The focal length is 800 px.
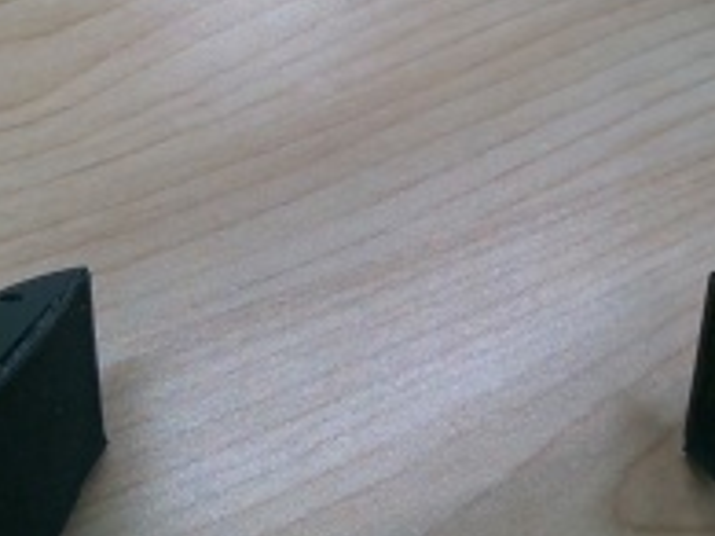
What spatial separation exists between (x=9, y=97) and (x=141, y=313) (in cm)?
4.8

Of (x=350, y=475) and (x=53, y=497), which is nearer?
(x=53, y=497)

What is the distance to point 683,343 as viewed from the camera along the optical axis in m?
0.114

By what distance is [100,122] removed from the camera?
128 mm

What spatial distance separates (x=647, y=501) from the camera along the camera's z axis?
103 millimetres

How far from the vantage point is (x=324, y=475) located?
0.335ft

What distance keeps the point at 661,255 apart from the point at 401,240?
1.54 inches

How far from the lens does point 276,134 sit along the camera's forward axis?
5.06 inches

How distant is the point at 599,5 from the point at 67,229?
101 millimetres

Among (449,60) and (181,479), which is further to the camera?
(449,60)

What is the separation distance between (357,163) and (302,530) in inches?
2.25

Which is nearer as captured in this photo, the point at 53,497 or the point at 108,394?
the point at 53,497

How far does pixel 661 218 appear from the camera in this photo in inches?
4.88

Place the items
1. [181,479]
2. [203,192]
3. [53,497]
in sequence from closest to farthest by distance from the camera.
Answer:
[53,497]
[181,479]
[203,192]

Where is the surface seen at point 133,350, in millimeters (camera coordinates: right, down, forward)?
(-31, 11, 109)

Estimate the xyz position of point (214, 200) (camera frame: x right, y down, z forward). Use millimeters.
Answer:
(-22, -10, 122)

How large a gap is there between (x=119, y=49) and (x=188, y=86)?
0.049 ft

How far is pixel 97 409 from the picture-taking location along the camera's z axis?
0.311 feet

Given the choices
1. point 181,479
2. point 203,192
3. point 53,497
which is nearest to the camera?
point 53,497

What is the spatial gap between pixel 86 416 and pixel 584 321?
0.227 ft

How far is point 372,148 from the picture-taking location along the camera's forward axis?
128 millimetres

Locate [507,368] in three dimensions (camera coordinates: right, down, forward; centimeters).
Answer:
(2.1, 1.4, 11.1)

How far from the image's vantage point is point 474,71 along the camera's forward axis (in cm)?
13.7
